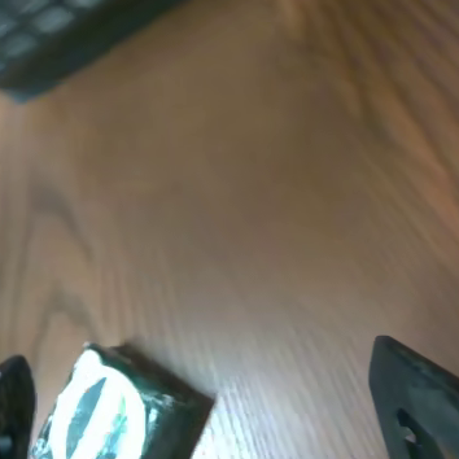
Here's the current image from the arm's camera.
Input: How far to the side of the end effector does the green packet located at x=129, y=418 lie? A rough figure will do.
Output: 3cm to the left, more or less.
Input: Along the approach direction, how far must the gripper still advance to reach the green packet located at x=129, y=418? A rough figure will do.
Output: 7cm ahead.
Input: For the tool to point directly at the green packet located at x=129, y=418, does it move up or down in the camera picture?
Output: Down, in its own frame.
